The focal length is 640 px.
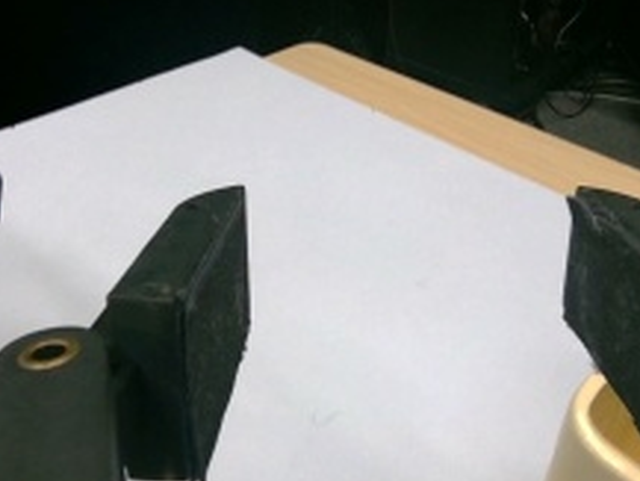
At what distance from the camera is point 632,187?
19.41 inches

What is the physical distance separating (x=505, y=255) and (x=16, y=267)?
0.313 metres

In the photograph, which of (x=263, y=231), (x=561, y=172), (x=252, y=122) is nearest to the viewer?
(x=263, y=231)

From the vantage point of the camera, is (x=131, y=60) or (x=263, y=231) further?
(x=131, y=60)

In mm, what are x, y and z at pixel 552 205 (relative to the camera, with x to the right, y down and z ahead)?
(166, -25, 446)

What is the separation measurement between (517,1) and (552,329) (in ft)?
4.708

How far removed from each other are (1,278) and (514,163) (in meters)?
0.389

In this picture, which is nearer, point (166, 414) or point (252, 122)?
point (166, 414)

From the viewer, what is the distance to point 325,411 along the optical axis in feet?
1.068

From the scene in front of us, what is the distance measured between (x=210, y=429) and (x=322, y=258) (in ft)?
1.112

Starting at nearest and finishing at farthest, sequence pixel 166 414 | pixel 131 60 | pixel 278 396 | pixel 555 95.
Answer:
pixel 166 414 → pixel 278 396 → pixel 131 60 → pixel 555 95

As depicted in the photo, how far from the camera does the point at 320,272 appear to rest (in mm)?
404

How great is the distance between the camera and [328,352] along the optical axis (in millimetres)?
354

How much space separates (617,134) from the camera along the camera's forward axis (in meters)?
1.739

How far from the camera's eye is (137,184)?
488 millimetres

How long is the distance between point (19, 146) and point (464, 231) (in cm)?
37.0

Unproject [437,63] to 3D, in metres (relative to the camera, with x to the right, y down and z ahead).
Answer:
(0.337, -0.504, 1.777)

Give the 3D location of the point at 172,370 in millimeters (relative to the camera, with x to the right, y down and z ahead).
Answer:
(-15, 14, 70)

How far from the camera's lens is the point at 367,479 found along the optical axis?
0.974 feet

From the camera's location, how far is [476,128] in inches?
22.51

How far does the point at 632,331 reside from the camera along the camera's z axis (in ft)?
0.263

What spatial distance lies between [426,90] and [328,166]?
19.5 cm
